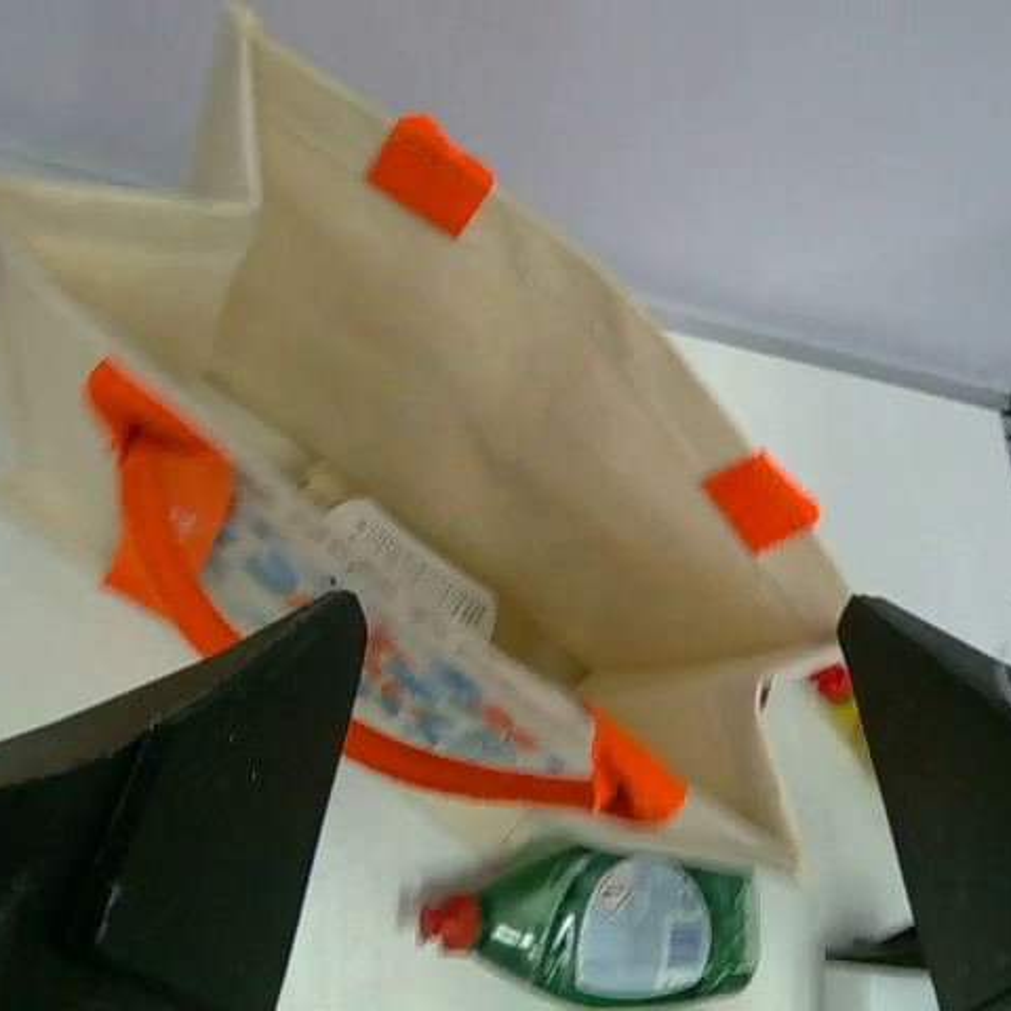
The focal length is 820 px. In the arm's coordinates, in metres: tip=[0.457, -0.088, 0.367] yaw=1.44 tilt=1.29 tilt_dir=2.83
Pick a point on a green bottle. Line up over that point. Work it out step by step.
Green bottle: at (597, 927)
Spot straight below the gripper: (262, 753)
Error right in the image ≈ 0.180 m
Error up in the image ≈ -0.085 m
Image right, in the arm's axes = (cos(yaw), sin(yaw)) = (cos(1.44), sin(1.44)) = (0.130, 0.991)
Image up, in the arm's axes = (-sin(yaw), cos(yaw)) = (-0.991, 0.130)
Move = error right × image right + error up × image up = 0.180 × (0.130, 0.991) + (-0.085) × (-0.991, 0.130) = (0.108, 0.167) m
Target = tip + move = (0.457, -0.088) + (0.108, 0.167) = (0.565, 0.079) m
Distance to move = √(0.108² + 0.167²) = 0.199 m
Lined up to begin with (within 0.02 m)? 0.199 ≥ 0.02, so no
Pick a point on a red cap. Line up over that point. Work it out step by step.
Red cap: at (451, 921)
Spot straight below the gripper: (262, 753)
Error right in the image ≈ 0.100 m
Error up in the image ≈ -0.082 m
Image right, in the arm's axes = (cos(yaw), sin(yaw)) = (cos(1.44), sin(1.44)) = (0.130, 0.991)
Image up, in the arm's axes = (-sin(yaw), cos(yaw)) = (-0.991, 0.130)
Move = error right × image right + error up × image up = 0.100 × (0.130, 0.991) + (-0.082) × (-0.991, 0.130) = (0.094, 0.088) m
Target = tip + move = (0.457, -0.088) + (0.094, 0.088) = (0.551, 0.000) m
Distance to move = √(0.094² + 0.088²) = 0.129 m
Lined up to begin with (within 0.02 m)? 0.129 ≥ 0.02, so no
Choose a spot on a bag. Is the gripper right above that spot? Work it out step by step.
Bag: at (325, 357)
Spot straight below the gripper: (262, 753)
Error right in the image ≈ -0.015 m (measured in the arm's xy plane; from this camera angle, the point appears right of the landing spot)
Error up in the image ≈ 0.186 m
Image right, in the arm's axes = (cos(yaw), sin(yaw)) = (cos(1.44), sin(1.44)) = (0.130, 0.991)
Image up, in the arm's axes = (-sin(yaw), cos(yaw)) = (-0.991, 0.130)
Move = error right × image right + error up × image up = -0.015 × (0.130, 0.991) + 0.186 × (-0.991, 0.130) = (-0.186, 0.009) m
Target = tip + move = (0.457, -0.088) + (-0.186, 0.009) = (0.271, -0.079) m
Distance to move = √((-0.186)² + 0.009²) = 0.186 m
Lined up (within 0.02 m)? 0.186 ≥ 0.02, so no
